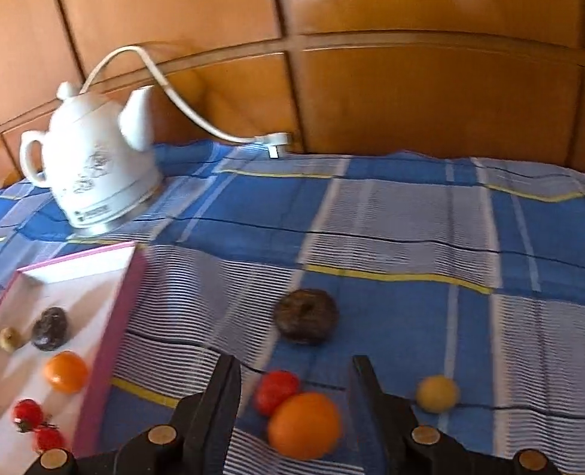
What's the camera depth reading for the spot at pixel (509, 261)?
11.3 inches.

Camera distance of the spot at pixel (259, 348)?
10.4 inches.

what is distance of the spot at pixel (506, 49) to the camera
13.8 inches.

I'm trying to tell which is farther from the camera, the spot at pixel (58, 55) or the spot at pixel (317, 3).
The spot at pixel (58, 55).

